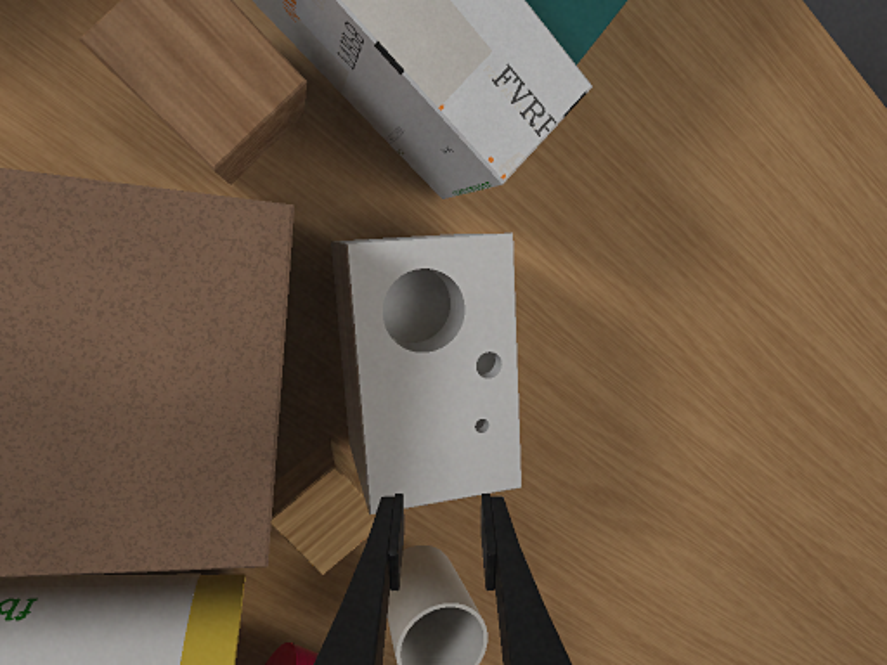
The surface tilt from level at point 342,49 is 90°.
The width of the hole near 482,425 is 4 millimetres.
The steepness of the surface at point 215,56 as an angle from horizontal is 0°.
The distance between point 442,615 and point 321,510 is 81 millimetres.
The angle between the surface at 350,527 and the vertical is 90°.
